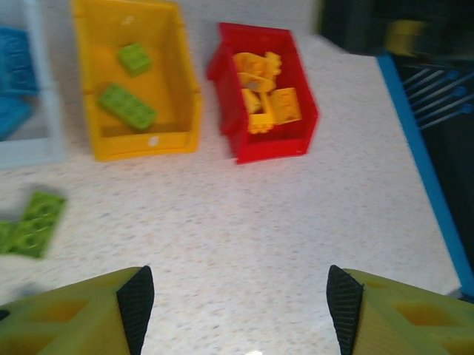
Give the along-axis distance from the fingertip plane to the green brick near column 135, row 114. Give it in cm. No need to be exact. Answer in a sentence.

Along where the gripper points, the separation between its tips and the green brick near column 135, row 114 is 28 cm.

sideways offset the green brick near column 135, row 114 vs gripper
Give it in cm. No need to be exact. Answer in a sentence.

Compared with the fingertips, the green brick near column 135, row 114 sits off to the side by 13 cm left.

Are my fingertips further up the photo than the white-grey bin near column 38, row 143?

No.

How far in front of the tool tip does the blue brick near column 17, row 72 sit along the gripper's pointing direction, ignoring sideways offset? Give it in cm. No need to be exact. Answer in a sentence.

The fingertips would come level with the blue brick near column 17, row 72 after a forward move of 23 cm.

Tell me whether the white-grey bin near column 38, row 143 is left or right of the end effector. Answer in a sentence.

Relative to the gripper, the white-grey bin near column 38, row 143 is on the left.

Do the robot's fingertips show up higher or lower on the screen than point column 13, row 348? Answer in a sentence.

In the 2D image, the robot's fingertips appear higher than point column 13, row 348.

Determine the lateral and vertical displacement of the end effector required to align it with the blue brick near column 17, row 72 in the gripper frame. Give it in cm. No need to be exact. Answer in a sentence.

To center the blue brick near column 17, row 72 on the tool axis, the gripper moves 23 cm left and 4 cm up.

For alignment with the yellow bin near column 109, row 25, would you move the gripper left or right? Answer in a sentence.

Aligning the TCP with the yellow bin near column 109, row 25 requires a shift to the left.

